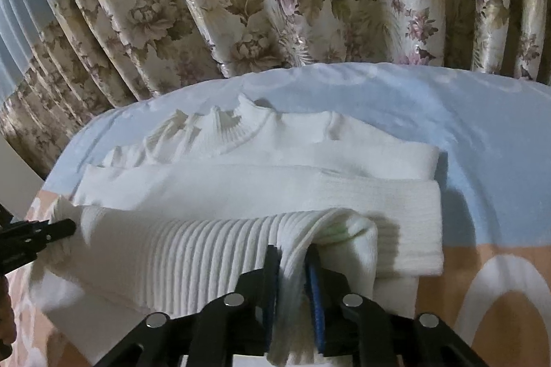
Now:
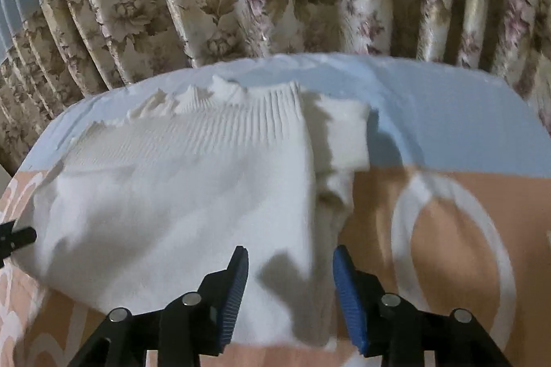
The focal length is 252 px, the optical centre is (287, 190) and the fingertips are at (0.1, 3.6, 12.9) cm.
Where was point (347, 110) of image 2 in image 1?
[411, 156]
